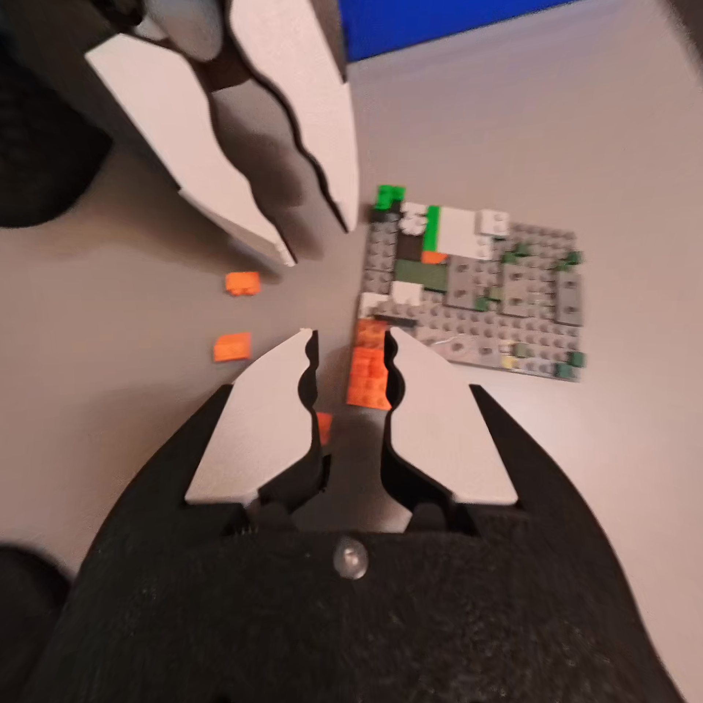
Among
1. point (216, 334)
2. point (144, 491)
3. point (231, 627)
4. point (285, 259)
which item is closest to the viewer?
point (231, 627)

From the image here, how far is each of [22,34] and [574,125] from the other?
291mm

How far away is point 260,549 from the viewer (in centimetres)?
5.1

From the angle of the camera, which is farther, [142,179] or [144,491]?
[142,179]

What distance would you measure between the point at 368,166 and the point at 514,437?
191mm

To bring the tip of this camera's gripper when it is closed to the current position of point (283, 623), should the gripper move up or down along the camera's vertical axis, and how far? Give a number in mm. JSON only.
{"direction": "down", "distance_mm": 48}

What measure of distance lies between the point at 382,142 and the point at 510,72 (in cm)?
11.7

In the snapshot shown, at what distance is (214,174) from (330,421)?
0.123m

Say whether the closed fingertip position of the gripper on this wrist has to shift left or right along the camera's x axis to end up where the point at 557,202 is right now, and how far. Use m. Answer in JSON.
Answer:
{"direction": "right", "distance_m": 0.136}

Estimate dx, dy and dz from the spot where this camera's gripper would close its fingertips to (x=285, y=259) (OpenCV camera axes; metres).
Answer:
(-0.033, -0.037, 0.003)

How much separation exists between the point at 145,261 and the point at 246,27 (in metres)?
0.131

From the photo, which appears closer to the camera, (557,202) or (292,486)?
(292,486)

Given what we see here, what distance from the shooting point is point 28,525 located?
0.146 metres

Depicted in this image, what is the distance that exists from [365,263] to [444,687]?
0.173m

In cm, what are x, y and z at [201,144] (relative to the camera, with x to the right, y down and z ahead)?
(-5.6, -7.7, 11.0)

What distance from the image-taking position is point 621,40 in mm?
229

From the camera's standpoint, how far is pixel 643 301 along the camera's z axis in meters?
0.181

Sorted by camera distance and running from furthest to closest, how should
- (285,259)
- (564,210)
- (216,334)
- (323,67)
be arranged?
(564,210)
(216,334)
(285,259)
(323,67)

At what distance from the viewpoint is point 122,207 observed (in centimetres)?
18.3

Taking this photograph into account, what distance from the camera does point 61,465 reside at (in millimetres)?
152

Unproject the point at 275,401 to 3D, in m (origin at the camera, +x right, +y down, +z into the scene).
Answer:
(-0.022, 0.015, 0.087)

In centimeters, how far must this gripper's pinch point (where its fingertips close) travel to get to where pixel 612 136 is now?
24.2

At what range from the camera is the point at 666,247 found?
0.190 metres

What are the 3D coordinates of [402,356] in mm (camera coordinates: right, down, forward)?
(19, 2, 107)

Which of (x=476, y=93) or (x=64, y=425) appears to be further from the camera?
(x=476, y=93)

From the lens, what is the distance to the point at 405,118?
0.206 meters

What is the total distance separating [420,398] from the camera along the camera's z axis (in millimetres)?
88
